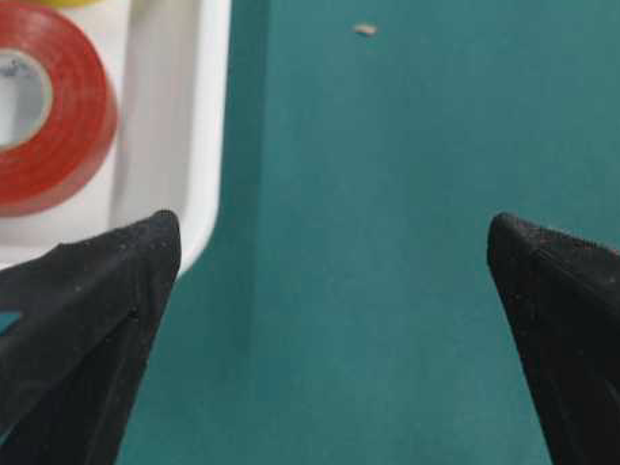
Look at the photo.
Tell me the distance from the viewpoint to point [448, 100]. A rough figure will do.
approx. 320 mm
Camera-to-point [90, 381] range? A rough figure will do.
approx. 137 mm
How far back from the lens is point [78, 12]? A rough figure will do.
approx. 322 mm
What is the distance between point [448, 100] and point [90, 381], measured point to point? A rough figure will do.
approx. 215 mm
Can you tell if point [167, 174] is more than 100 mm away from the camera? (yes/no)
yes
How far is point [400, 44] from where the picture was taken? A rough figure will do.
approx. 324 mm
